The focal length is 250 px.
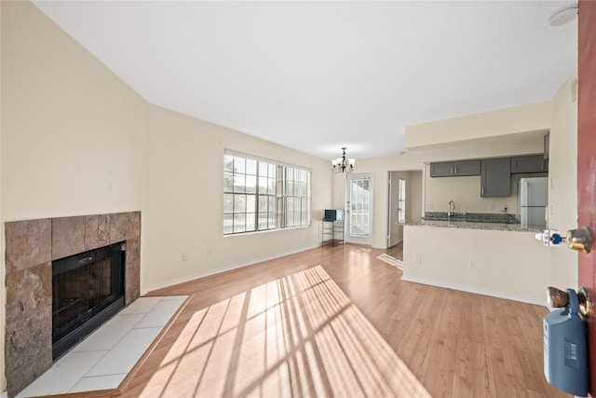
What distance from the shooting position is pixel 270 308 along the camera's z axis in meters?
2.97

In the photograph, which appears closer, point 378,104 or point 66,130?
point 66,130

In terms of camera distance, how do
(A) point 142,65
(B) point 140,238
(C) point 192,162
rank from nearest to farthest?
(A) point 142,65 < (B) point 140,238 < (C) point 192,162

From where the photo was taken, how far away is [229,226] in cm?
457

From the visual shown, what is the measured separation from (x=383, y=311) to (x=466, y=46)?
271 cm

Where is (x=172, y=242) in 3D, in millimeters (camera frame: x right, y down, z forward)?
(-1813, 634, 3627)

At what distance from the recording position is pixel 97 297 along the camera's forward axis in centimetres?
255

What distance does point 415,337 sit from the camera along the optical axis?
2.36m

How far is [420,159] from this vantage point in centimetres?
601

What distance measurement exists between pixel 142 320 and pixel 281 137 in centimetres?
360

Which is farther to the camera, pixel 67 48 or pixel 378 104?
pixel 378 104

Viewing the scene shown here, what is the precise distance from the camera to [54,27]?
6.20 feet

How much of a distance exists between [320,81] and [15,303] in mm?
3000

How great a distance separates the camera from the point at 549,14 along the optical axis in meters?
1.70

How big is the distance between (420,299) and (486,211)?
2.86 meters

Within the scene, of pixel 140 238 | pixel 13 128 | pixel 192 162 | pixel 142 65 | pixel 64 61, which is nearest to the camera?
pixel 13 128

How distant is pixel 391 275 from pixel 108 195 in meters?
4.22

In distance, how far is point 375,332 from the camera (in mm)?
2443

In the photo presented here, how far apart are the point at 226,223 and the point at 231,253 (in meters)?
0.56

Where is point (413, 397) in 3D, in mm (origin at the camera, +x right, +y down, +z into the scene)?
(769, 1315, 1661)

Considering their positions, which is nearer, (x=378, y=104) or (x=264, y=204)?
(x=378, y=104)

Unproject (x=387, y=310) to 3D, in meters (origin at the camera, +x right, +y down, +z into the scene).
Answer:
(1.05, 1.31, 2.93)

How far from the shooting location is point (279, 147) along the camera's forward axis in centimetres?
560
